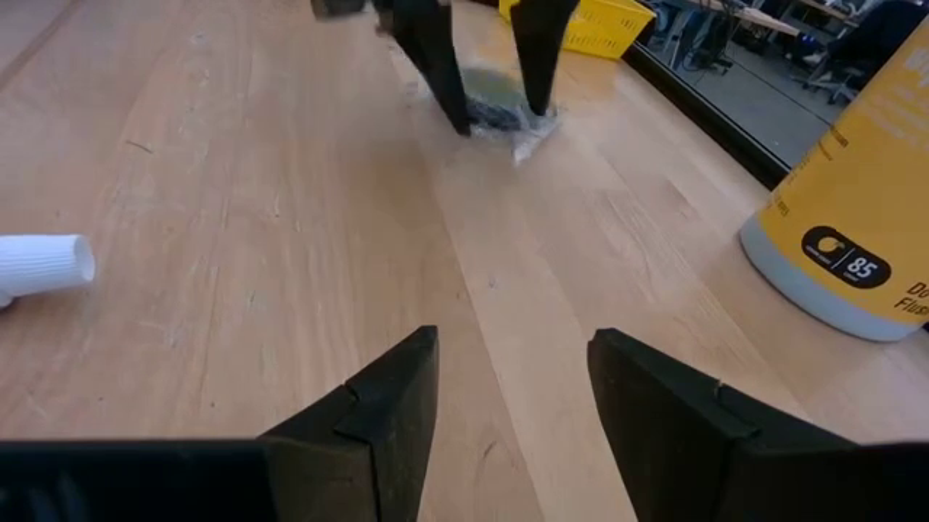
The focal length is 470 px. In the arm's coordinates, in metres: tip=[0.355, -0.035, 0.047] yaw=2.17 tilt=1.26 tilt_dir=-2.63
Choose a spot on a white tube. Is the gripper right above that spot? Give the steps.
White tube: at (47, 261)
Where the gripper would land: (452, 465)
Offset right in the picture: about -0.124 m
Offset up in the picture: about 0.029 m
Picture right, in the arm's axes = (cos(yaw), sin(yaw)) = (cos(2.17), sin(2.17)) = (-0.564, 0.826)
Picture up, in the arm's axes = (-sin(yaw), cos(yaw)) = (-0.826, -0.564)
Move = offset right * picture right + offset up * picture up = -0.124 * (-0.564, 0.826) + 0.029 * (-0.826, -0.564) = (0.046, -0.119) m
Target = tip + move = (0.355, -0.035) + (0.046, -0.119) = (0.401, -0.154) m
Distance to move = sqrt(0.046^2 + (-0.119)^2) = 0.128 m
Lined up (within 0.02 m)? 0.128 >= 0.02, so no
